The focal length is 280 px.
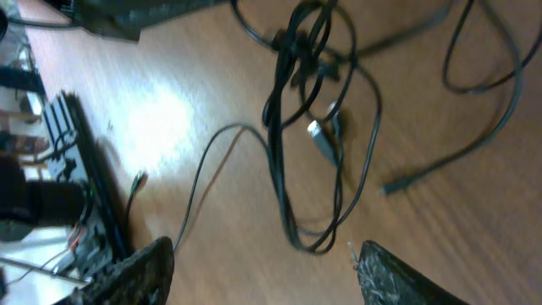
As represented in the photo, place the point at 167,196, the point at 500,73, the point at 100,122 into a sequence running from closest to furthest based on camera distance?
the point at 500,73
the point at 167,196
the point at 100,122

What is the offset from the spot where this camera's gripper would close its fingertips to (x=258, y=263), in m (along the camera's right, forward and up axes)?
(-0.011, 0.204, -0.087)

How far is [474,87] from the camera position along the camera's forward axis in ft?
0.805

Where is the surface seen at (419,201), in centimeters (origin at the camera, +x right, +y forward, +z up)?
(13.8, 24.9, -4.5)

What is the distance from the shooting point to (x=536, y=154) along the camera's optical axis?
0.222m

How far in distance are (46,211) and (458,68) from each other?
465 millimetres

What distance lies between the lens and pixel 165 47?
0.403 m

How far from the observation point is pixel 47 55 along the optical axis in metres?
0.523

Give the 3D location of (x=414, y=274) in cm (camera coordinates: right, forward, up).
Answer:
(3.6, 6.8, -3.1)

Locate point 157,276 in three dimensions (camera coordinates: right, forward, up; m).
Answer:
(-0.033, 0.081, -0.037)

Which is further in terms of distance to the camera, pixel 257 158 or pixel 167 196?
pixel 167 196

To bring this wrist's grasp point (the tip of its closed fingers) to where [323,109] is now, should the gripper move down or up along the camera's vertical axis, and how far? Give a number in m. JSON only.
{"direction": "up", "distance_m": 0.080}

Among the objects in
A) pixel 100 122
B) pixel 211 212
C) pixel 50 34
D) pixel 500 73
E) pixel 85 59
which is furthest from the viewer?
pixel 50 34

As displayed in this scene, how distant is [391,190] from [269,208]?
0.413 feet

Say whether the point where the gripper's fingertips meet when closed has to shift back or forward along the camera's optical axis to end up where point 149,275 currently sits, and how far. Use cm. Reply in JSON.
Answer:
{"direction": "back", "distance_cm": 1.8}

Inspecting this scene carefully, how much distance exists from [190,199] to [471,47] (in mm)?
338

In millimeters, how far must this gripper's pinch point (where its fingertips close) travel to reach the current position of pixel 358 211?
196

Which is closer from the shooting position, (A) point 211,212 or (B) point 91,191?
(A) point 211,212

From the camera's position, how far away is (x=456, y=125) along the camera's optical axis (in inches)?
9.71

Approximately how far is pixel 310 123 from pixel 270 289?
0.597 ft

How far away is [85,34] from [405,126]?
543mm

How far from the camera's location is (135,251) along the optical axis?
14.48 inches

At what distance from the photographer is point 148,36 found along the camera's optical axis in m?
0.420

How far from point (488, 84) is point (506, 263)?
151 mm

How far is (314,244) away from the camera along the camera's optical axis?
0.279 meters

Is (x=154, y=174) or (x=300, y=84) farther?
(x=154, y=174)

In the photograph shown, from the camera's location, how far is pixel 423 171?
25.1cm
